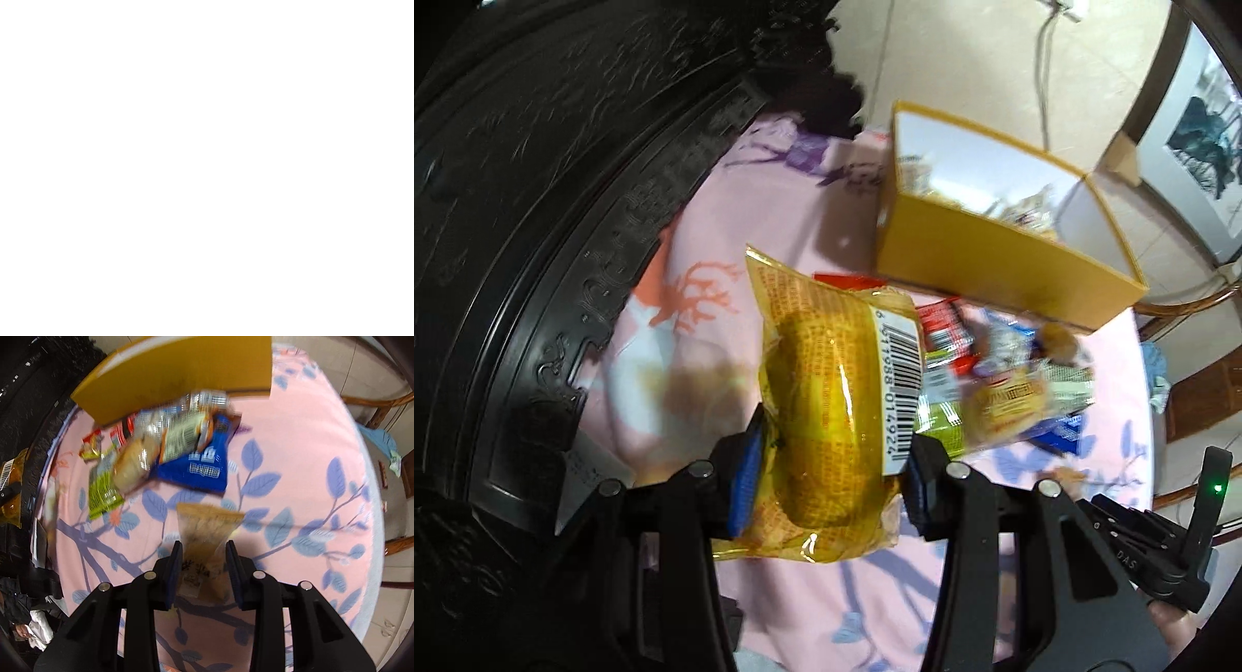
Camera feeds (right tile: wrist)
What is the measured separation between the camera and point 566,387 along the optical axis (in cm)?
17.6

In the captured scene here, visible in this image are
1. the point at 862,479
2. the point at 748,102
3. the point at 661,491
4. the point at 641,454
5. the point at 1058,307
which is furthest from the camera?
the point at 748,102

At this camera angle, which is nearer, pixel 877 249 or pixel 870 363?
pixel 870 363

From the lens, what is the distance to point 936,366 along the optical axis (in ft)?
0.890

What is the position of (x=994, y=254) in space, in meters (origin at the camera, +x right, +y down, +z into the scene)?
(0.149, -0.067, 0.252)

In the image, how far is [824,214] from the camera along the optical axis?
14.53 inches

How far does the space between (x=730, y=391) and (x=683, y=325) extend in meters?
0.076

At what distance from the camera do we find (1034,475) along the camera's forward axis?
0.243 meters

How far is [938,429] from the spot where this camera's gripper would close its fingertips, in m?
0.153

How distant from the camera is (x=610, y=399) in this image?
0.775 feet

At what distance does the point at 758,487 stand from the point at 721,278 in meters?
0.250

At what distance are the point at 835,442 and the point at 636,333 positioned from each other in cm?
26.4

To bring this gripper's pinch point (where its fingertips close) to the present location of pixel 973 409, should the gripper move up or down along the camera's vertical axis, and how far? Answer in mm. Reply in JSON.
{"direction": "down", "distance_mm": 32}

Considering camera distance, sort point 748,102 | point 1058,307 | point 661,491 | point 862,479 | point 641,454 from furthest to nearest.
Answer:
point 748,102 → point 1058,307 → point 641,454 → point 862,479 → point 661,491

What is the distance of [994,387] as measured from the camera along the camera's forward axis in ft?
0.796

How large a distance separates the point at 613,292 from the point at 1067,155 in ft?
2.466

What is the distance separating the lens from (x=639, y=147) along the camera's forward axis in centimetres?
23.3

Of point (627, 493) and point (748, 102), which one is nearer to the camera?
point (627, 493)

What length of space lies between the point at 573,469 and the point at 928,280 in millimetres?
389

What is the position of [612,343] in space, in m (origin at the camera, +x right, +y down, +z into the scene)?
(-0.207, 0.013, 0.255)

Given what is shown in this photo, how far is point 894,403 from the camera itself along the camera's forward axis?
0.300 feet

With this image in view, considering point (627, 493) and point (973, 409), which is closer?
point (627, 493)

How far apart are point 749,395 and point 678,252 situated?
17.1 centimetres

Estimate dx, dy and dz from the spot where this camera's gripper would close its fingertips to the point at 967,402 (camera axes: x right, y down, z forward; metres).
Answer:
(0.121, 0.028, 0.123)

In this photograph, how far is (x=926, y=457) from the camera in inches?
3.33

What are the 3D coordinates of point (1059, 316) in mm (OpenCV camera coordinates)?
(278, -16, 308)

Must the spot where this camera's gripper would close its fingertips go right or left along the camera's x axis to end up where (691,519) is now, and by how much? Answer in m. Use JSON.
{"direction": "left", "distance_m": 0.029}
